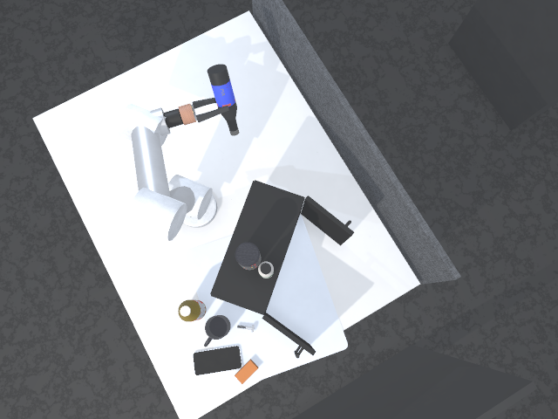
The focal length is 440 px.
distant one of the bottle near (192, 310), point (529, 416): point (529, 416)
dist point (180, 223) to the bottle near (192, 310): 29 cm
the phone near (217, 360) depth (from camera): 145 cm
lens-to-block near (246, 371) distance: 143 cm
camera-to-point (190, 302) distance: 135 cm
